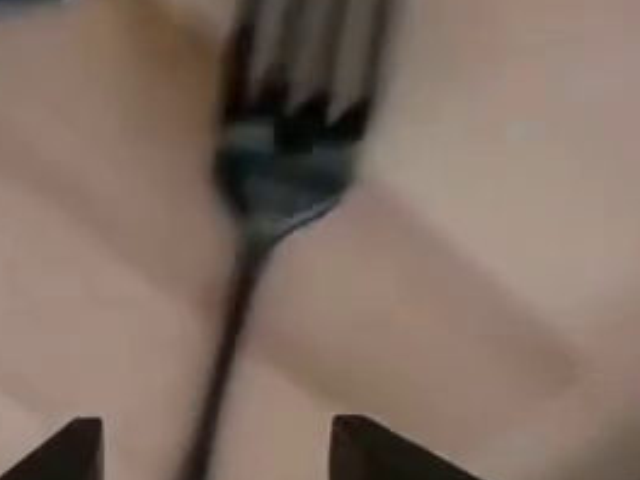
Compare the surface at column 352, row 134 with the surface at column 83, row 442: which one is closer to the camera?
The surface at column 83, row 442.

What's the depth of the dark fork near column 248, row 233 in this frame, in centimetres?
14.9 centimetres.

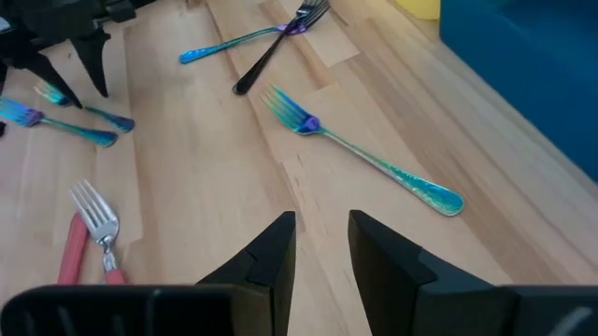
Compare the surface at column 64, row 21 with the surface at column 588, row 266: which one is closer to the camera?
The surface at column 588, row 266.

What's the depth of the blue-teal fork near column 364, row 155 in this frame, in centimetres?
26.7 centimetres.

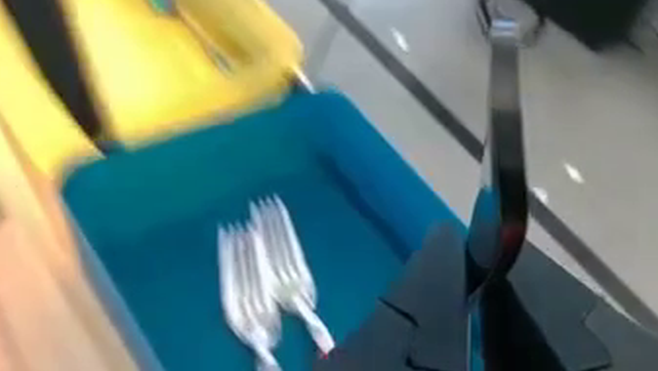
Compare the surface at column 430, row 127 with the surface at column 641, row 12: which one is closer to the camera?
The surface at column 430, row 127.

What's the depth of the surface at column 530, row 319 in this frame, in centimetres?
7.1 centimetres.

